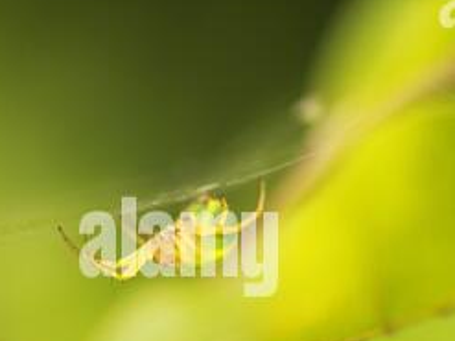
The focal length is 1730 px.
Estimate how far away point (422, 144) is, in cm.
7.9
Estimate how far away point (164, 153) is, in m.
0.107
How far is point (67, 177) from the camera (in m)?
0.106
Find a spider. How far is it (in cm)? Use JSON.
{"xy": [183, 238], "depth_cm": 9.8}
